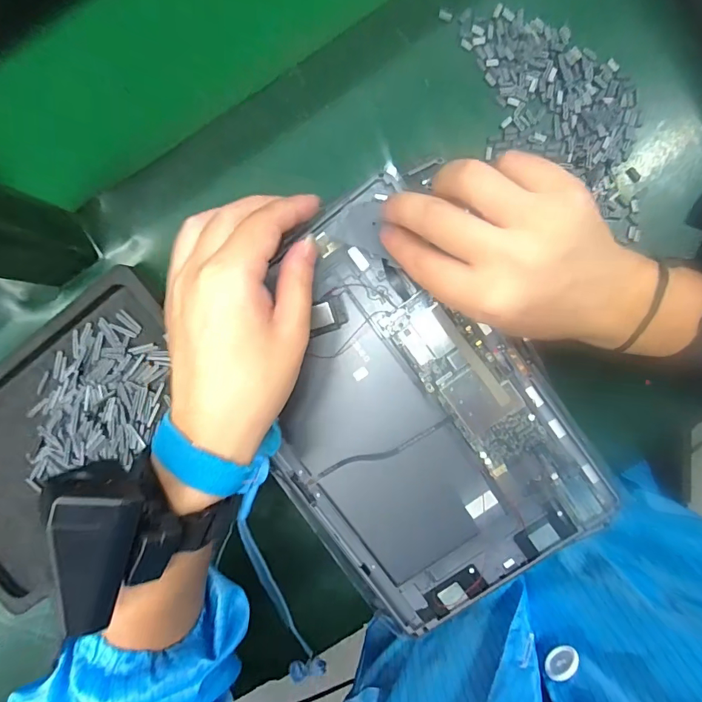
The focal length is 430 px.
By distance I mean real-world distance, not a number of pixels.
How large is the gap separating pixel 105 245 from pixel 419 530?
0.310 metres

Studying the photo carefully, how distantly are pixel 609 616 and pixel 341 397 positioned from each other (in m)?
0.200

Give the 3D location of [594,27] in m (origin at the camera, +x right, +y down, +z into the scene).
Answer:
(0.177, -0.232, 0.304)

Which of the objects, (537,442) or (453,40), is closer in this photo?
(537,442)

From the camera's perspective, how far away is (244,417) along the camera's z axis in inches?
8.48

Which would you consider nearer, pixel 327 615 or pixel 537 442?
pixel 537 442

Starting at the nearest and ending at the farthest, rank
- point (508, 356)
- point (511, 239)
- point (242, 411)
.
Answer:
1. point (511, 239)
2. point (242, 411)
3. point (508, 356)

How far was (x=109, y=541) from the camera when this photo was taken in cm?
18.3

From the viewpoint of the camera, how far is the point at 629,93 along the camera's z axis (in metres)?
0.302

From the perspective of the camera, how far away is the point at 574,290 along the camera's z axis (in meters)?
0.193

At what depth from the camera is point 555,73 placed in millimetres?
304

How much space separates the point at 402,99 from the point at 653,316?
236 millimetres

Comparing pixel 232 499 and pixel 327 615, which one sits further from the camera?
pixel 327 615

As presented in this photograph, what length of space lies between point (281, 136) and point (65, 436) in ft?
0.906

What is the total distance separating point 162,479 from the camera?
221 mm

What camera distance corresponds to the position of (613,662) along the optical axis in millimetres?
201

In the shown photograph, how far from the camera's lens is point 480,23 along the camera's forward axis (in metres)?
0.313

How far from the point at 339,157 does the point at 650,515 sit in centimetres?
33.4

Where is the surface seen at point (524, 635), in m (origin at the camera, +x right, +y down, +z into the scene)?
(0.101, 0.165, 0.232)

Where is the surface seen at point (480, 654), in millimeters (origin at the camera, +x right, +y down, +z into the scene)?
(78, 181, 242)

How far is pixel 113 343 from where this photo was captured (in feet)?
1.155

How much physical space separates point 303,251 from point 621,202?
0.795ft

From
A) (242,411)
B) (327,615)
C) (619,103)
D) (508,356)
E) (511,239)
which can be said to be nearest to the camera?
(511,239)
